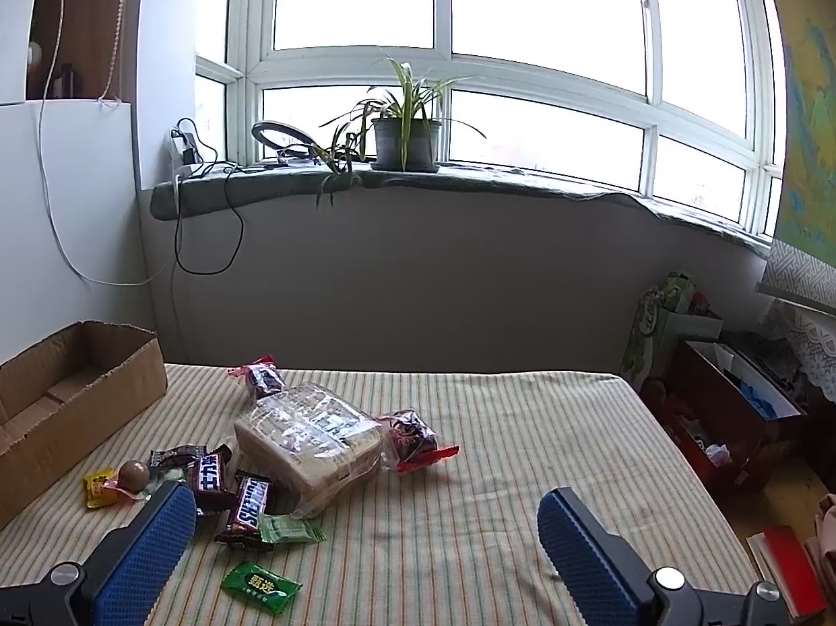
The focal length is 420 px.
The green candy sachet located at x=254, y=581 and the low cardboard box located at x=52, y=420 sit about 21 cm from each other.
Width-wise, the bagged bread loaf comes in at 8 cm.
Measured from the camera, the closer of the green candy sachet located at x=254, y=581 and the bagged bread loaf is the green candy sachet.
